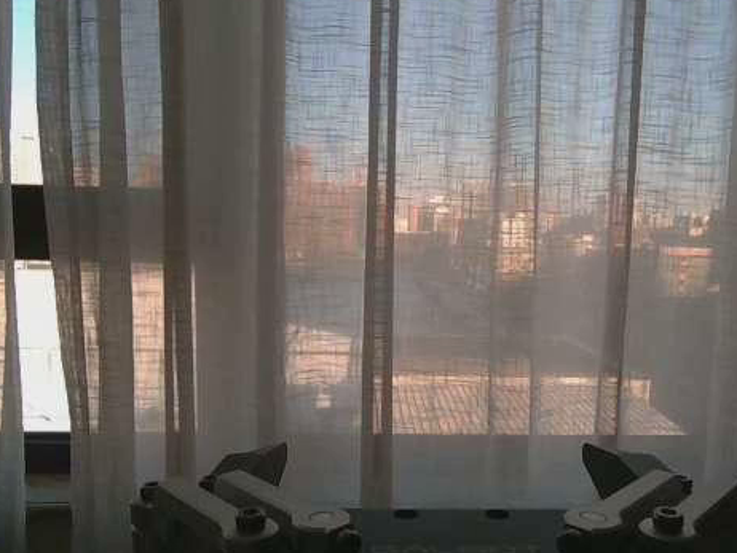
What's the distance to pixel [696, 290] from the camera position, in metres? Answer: Roughly 0.986 metres.
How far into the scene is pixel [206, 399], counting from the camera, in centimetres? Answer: Close to 95.0 centimetres.
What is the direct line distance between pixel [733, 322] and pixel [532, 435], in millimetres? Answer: Straight line: 383 millimetres.
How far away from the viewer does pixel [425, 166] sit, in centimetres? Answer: It's about 95.7 centimetres away.
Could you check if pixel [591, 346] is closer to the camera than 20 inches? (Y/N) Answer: N
